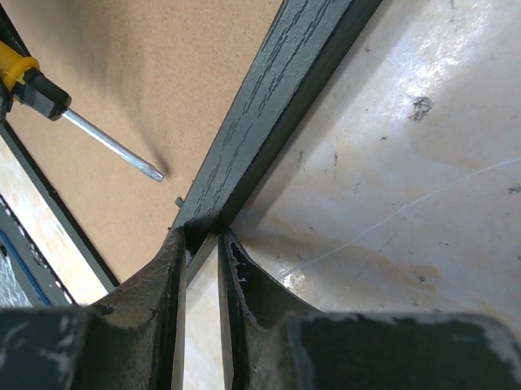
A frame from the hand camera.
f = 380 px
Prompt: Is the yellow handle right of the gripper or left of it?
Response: left

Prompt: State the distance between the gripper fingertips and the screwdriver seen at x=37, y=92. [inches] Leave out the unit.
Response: 3.2

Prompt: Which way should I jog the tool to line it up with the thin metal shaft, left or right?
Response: left

